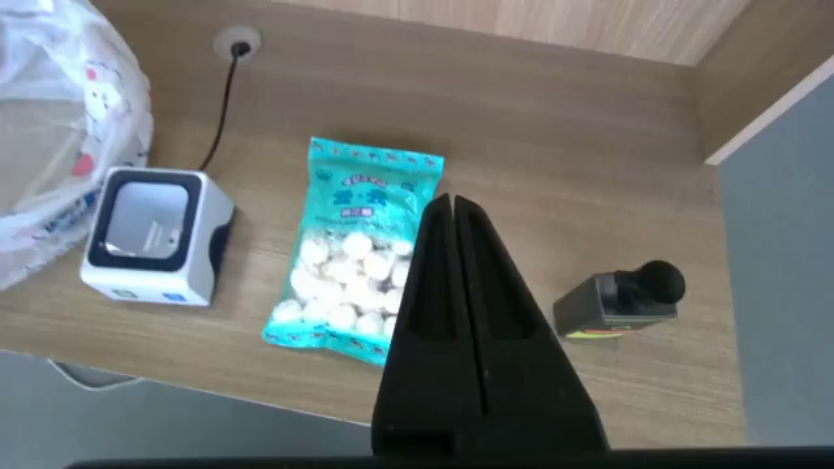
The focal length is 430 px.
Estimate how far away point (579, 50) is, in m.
0.549
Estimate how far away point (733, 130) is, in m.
0.457
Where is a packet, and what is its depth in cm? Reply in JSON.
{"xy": [344, 248], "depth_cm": 39.6}
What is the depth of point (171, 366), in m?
0.383
